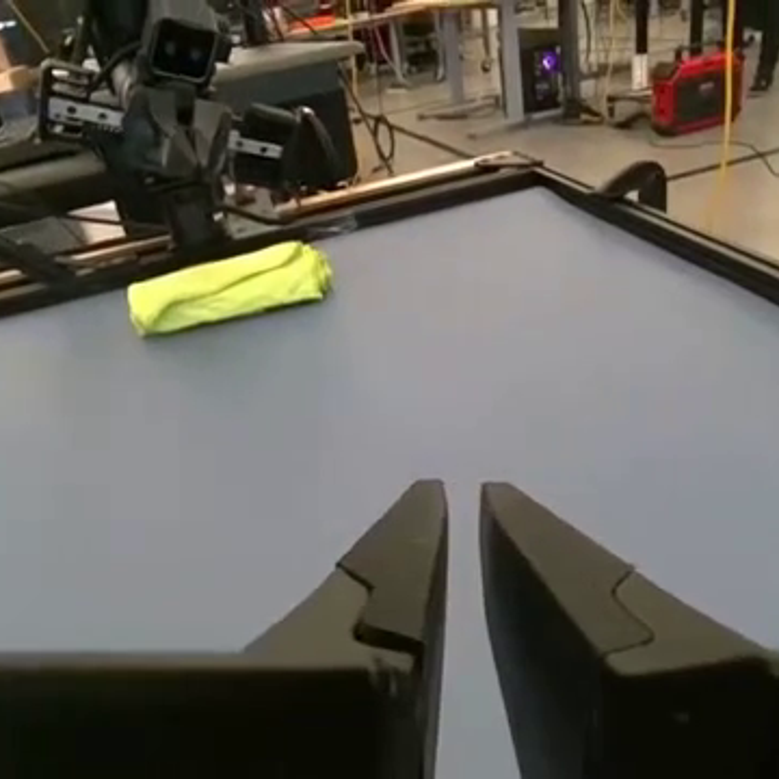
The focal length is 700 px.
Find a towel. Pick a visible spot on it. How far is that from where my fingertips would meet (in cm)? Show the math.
Where the fingertips would meet: pixel (456, 513), depth ≈ 10.9 cm
Towel: pixel (221, 291), depth ≈ 62.2 cm
Ahead = object depth - fingertip depth = 62.2 - 10.9 = 51.3 cm
Right of the fingertips ≈ -15.8 cm
Down from the fingertips ≈ -11.0 cm
Distance = sqrt(ahead^2 + right^2 + down^2) = sqrt(51.3^2 + (-15.8)^2 + (-11.0)^2) = 54.8 cm
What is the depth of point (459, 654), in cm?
27.1
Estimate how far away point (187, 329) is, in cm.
62.8
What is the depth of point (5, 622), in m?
0.334
